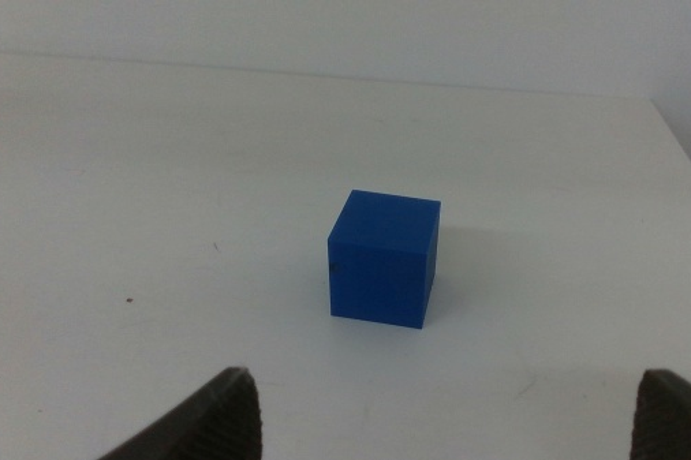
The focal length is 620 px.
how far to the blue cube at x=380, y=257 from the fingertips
approx 7.2 inches
